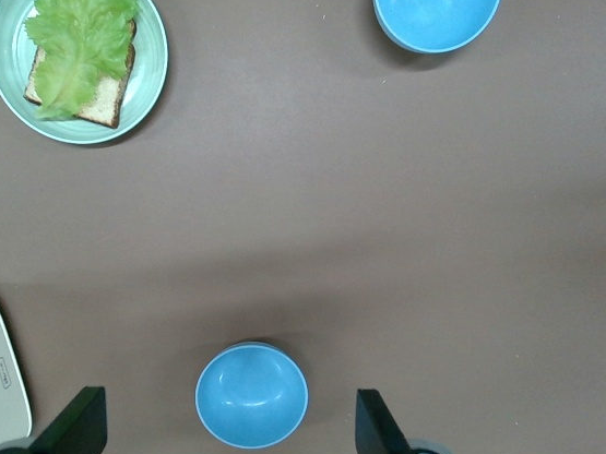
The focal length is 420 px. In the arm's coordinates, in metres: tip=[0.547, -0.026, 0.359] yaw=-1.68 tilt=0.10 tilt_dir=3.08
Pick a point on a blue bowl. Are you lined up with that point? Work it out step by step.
Blue bowl: at (252, 389)
Spot straight below the gripper: (250, 234)
Gap right in the image ≈ -0.001 m
Gap up in the image ≈ -0.199 m
Image right, in the arm's axes = (cos(yaw), sin(yaw)) = (cos(-1.68), sin(-1.68)) = (-0.109, -0.994)
Image up, in the arm's axes = (-sin(yaw), cos(yaw)) = (0.994, -0.109)
Move = gap right × image right + gap up × image up = -0.001 × (-0.109, -0.994) + (-0.199) × (0.994, -0.109) = (-0.198, 0.023) m
New position = tip + move = (0.547, -0.026) + (-0.198, 0.023) = (0.349, -0.003) m
Distance to move = √((-0.198)² + 0.023²) = 0.199 m
Lined up (within 0.02 m)? 0.199 ≥ 0.02, so no
